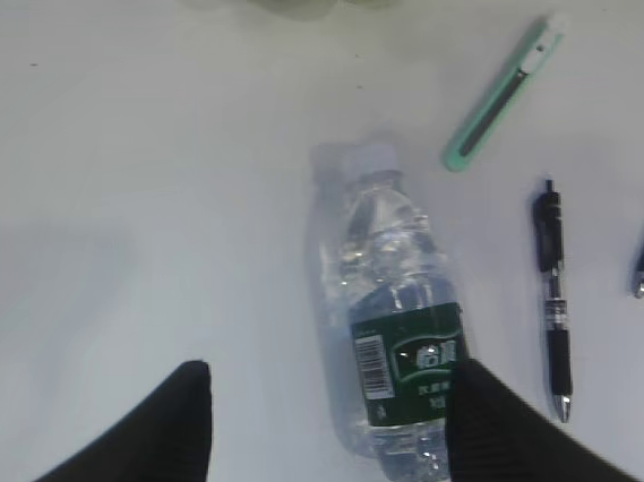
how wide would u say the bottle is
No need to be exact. 6 cm
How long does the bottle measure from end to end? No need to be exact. 17 cm
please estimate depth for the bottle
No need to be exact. 27 cm
